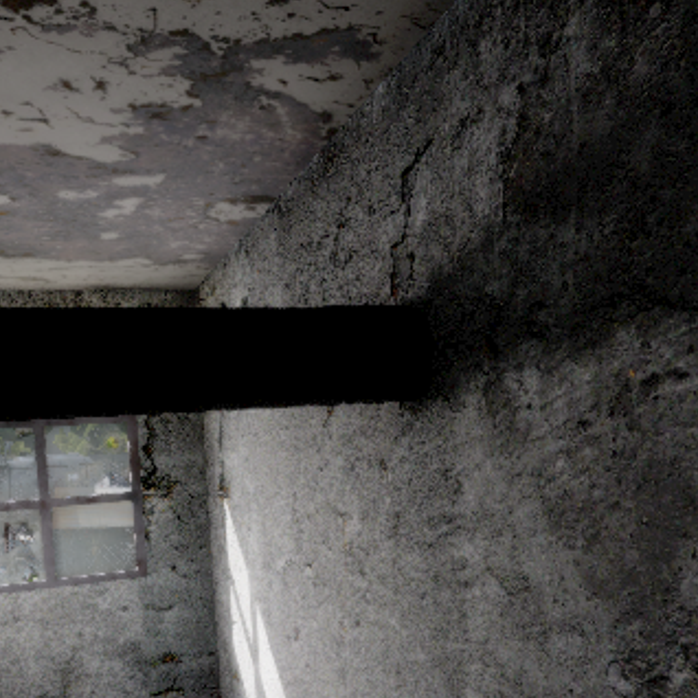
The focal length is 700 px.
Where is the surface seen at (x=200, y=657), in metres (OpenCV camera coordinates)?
(-2.30, 4.79, 10.04)

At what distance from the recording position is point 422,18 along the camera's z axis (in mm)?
4222

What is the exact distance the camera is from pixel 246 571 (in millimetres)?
8368

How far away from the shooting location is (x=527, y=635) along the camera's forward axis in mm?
3359

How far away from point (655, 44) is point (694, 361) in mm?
1138

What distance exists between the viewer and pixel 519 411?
3.49 m

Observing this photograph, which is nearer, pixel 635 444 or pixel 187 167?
pixel 635 444

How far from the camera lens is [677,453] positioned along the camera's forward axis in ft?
8.68

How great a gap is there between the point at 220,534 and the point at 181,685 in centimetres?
258

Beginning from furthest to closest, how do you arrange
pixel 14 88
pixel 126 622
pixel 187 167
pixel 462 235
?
pixel 126 622, pixel 187 167, pixel 14 88, pixel 462 235

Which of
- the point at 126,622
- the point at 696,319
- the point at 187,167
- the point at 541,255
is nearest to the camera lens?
the point at 696,319

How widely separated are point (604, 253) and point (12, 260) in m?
7.27

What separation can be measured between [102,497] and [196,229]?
14.8 feet

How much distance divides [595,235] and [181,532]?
28.2 feet

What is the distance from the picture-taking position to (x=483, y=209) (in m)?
3.80

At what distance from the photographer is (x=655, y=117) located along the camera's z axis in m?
2.84

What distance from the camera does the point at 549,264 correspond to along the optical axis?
10.9 ft

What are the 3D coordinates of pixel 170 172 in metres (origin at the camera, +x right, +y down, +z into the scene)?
(-1.51, -1.40, 6.03)

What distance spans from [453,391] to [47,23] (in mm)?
2883

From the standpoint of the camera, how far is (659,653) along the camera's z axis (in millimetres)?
2651

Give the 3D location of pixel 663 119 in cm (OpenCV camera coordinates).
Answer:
(109, -76, 280)

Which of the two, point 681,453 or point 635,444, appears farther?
point 635,444

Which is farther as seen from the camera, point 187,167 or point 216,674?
point 216,674
